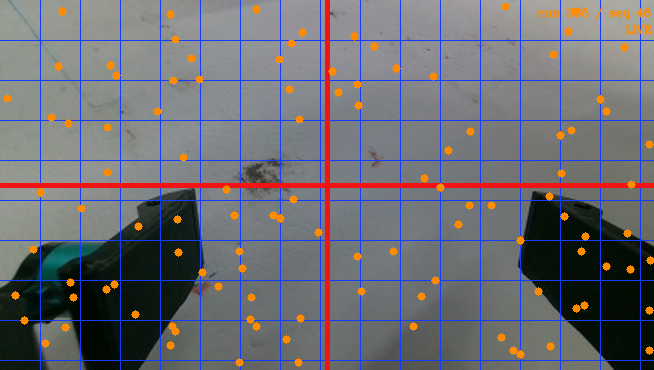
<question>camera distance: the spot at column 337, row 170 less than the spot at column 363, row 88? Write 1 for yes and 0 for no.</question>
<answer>1</answer>
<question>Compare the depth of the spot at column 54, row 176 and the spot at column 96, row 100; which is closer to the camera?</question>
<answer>spot at column 54, row 176</answer>
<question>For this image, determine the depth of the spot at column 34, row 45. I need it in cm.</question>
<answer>17.5</answer>
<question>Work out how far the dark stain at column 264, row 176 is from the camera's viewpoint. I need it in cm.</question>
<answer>15.2</answer>
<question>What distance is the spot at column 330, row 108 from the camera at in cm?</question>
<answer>18.6</answer>
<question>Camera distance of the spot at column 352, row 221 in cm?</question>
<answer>14.7</answer>
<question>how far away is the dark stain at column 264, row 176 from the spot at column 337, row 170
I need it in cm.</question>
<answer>3.5</answer>
